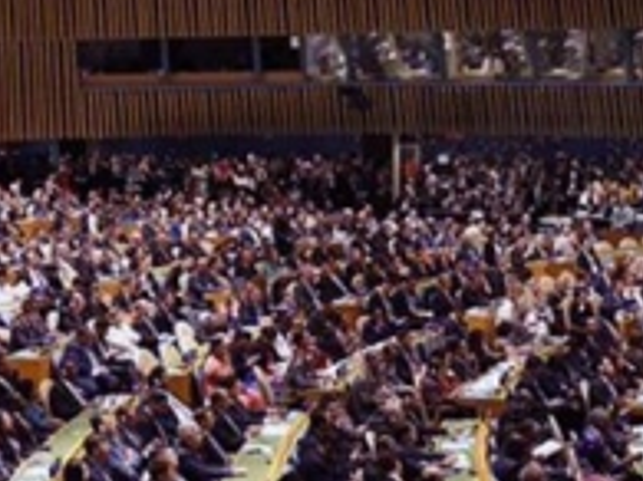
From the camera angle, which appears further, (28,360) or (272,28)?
(272,28)

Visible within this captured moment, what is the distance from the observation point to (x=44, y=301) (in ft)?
53.2

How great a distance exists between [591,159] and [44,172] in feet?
32.9

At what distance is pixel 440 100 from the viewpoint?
87.2 ft

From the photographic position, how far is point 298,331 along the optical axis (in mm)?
14647

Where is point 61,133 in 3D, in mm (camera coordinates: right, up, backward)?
(-4732, 1942, -28516)

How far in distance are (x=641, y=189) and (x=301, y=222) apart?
5762 mm

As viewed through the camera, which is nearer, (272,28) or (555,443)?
(555,443)

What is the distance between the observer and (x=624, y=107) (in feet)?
81.4

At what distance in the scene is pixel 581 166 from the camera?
26.3 metres

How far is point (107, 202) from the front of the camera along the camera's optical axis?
83.7ft

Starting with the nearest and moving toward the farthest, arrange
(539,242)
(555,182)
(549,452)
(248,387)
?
(549,452) → (248,387) → (539,242) → (555,182)

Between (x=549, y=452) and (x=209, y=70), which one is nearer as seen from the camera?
(x=549, y=452)

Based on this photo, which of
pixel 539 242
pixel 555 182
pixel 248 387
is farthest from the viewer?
pixel 555 182

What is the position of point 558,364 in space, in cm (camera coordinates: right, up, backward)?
(208, -108, -1362)

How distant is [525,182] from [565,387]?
12893 millimetres

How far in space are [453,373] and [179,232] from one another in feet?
27.1

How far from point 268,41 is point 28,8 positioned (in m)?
4.31

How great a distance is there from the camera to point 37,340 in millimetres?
14847

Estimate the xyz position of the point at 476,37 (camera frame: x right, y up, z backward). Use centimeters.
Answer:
(259, 338, -2618)

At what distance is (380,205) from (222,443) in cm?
1540

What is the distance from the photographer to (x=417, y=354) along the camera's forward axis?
1463cm

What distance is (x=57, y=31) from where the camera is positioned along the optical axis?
27.9m
